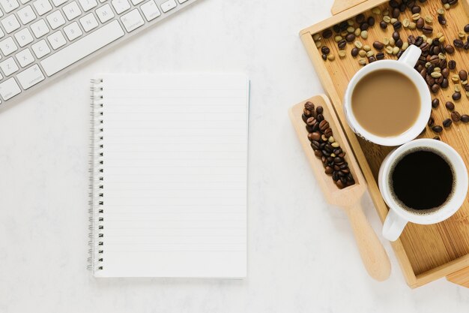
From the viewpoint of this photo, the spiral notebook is 85.4 cm away.
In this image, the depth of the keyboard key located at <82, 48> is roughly 84.3 cm.
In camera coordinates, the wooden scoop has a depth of 81.5 cm.
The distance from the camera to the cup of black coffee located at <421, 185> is 80.0 cm.
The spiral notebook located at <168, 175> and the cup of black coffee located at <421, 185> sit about 26.1 cm from each other.
